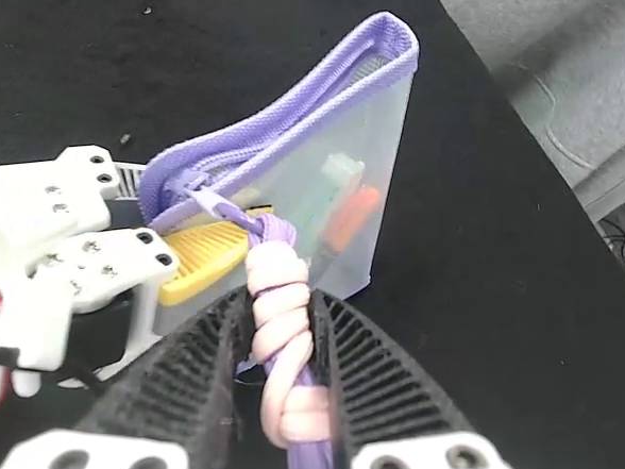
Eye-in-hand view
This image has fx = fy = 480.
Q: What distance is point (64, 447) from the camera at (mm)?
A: Somewhere near 76 mm.
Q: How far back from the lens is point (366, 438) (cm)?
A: Around 8.3 cm.
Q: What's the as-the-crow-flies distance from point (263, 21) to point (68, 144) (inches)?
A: I'd say 6.1 in.
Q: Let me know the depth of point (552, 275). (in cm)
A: Approximately 35.2 cm.
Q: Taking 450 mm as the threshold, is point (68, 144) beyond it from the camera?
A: No.
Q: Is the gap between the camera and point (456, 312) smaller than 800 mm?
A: Yes.
